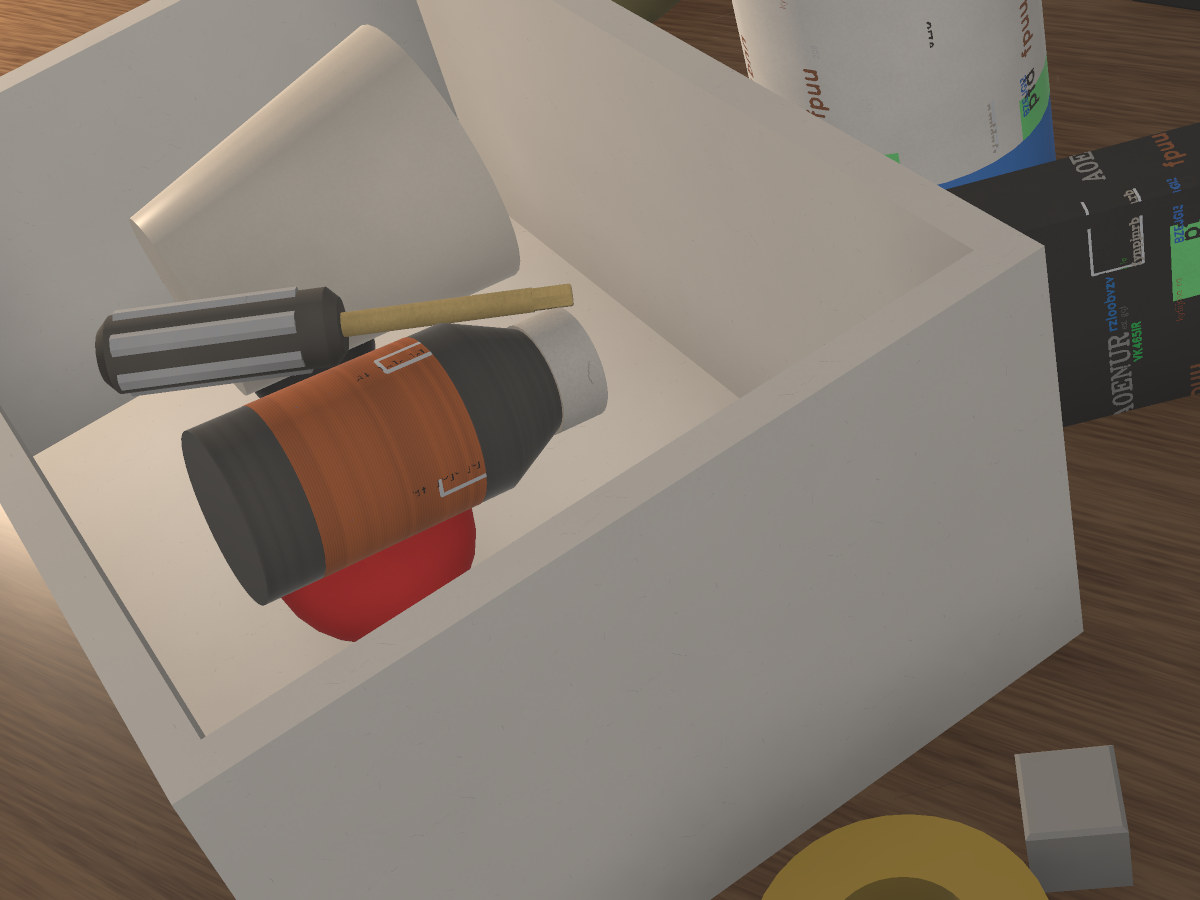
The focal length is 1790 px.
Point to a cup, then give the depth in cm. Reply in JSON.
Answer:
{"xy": [337, 195], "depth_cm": 48.4}

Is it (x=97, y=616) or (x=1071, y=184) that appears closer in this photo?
(x=97, y=616)

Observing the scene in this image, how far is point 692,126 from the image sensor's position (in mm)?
453

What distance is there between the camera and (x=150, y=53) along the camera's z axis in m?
0.550

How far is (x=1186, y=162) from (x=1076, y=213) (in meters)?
0.032

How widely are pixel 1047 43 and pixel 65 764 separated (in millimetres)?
405

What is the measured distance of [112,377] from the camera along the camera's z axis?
17.72 inches

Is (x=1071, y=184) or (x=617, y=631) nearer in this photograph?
(x=617, y=631)

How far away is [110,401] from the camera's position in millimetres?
601

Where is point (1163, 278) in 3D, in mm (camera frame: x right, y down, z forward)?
(145, -44, 460)

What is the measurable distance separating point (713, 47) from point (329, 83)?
229 millimetres

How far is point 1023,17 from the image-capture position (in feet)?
1.650

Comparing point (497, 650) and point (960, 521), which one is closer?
point (497, 650)

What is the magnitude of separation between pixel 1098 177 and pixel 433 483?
0.607 feet

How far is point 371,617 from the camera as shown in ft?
1.516

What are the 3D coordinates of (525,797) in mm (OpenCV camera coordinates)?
(-15, 70, 359)

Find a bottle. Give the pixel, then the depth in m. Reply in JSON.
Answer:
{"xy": [386, 445], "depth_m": 0.415}

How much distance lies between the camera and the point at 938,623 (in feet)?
1.331

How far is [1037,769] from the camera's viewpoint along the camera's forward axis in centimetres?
38.8
